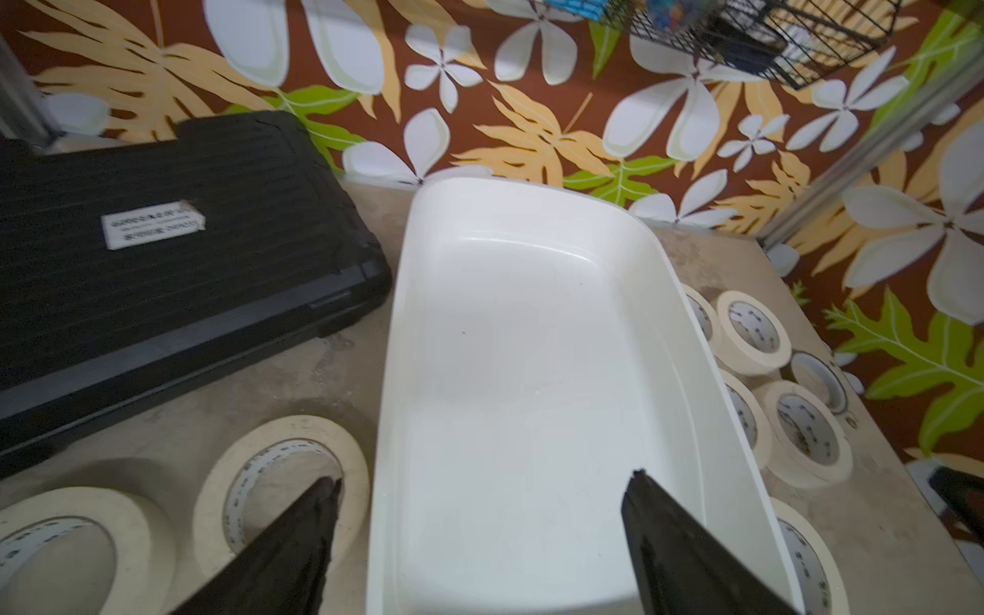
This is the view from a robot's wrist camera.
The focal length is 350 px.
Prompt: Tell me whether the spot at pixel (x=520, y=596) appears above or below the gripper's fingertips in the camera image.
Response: below

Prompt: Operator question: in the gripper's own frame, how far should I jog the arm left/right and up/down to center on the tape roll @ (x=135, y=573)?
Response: left by 0.223 m, down by 0.154 m

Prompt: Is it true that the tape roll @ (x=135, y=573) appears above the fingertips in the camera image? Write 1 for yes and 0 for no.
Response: 0

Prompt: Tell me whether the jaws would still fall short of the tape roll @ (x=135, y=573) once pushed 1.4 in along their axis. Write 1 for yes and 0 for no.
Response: 1

